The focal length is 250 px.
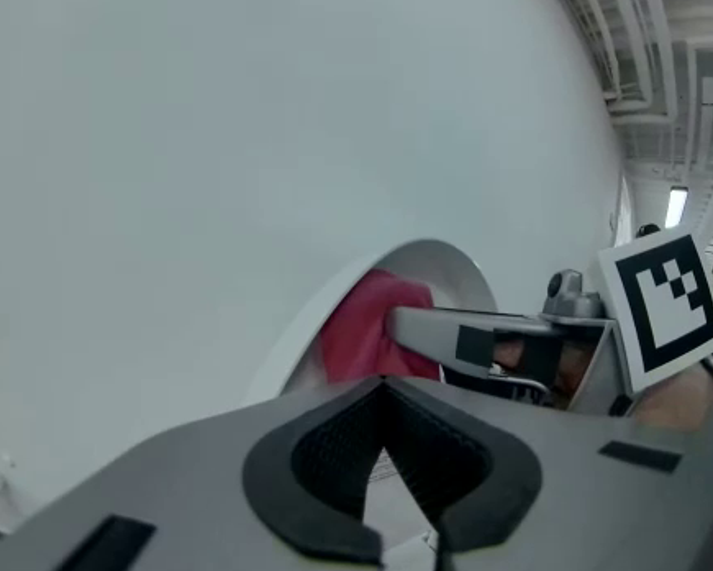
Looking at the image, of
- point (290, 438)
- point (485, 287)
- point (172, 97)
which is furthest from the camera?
point (485, 287)

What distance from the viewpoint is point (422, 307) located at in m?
0.180

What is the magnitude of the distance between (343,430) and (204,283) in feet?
0.465

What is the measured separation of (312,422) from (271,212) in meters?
0.160

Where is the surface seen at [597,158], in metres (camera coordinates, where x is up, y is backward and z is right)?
(0.632, -0.834, 1.239)

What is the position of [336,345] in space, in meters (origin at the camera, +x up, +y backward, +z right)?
(-0.046, -0.188, -0.015)

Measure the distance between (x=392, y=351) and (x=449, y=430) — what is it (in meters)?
0.109

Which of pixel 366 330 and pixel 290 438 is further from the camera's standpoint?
pixel 366 330

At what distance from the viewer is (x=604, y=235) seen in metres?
1.061

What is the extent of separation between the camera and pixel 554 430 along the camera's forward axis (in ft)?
0.190

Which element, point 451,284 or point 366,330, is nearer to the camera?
point 366,330

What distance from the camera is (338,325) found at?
0.614 feet

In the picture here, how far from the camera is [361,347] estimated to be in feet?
0.595

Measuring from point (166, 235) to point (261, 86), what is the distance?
14.0 centimetres

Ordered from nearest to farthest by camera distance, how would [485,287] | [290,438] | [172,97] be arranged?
[290,438], [172,97], [485,287]

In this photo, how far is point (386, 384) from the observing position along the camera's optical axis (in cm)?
10.3

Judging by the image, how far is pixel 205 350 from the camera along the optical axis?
0.542 feet

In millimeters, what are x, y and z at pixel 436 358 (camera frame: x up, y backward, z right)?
(-46, -146, 49)

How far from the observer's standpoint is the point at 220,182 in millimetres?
162

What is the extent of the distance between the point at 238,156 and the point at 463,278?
10.32 inches

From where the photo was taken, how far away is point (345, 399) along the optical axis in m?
0.091

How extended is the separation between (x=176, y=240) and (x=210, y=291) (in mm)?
43
